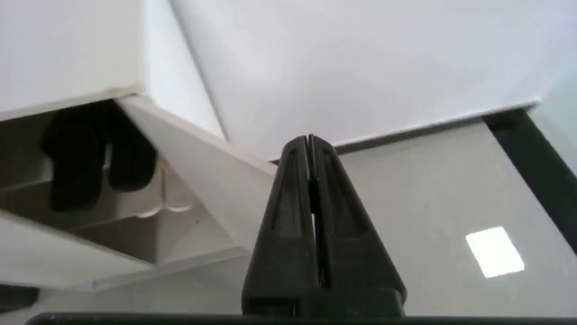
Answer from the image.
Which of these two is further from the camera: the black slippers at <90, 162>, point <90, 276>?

Point <90, 276> is more distant.

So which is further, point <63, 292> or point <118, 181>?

Point <63, 292>, it's more distant.

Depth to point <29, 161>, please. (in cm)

52.6 cm or so.

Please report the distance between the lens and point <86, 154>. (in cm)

Roughly 52.5 cm from the viewpoint.

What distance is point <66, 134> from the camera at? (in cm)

The camera is 53.8 cm from point <66, 134>.

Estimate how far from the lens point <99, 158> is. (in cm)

About 52.7 cm from the camera.

